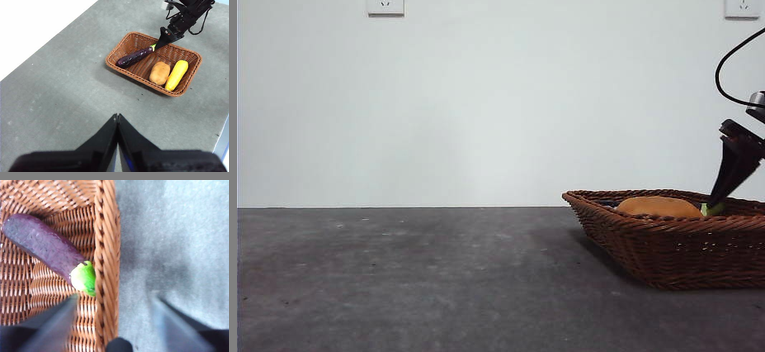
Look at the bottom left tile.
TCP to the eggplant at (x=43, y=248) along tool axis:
4 centimeters
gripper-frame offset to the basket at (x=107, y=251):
1 centimeter left / 4 centimeters up / 1 centimeter back
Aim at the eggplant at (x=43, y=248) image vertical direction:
up
